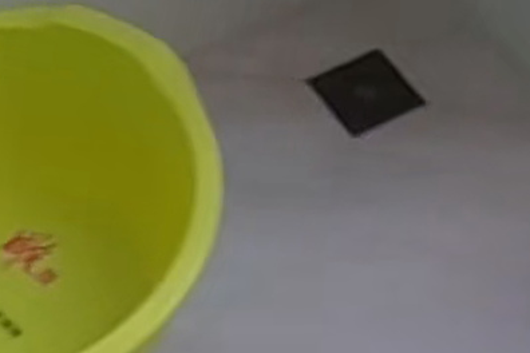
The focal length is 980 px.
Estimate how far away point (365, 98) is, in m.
1.091
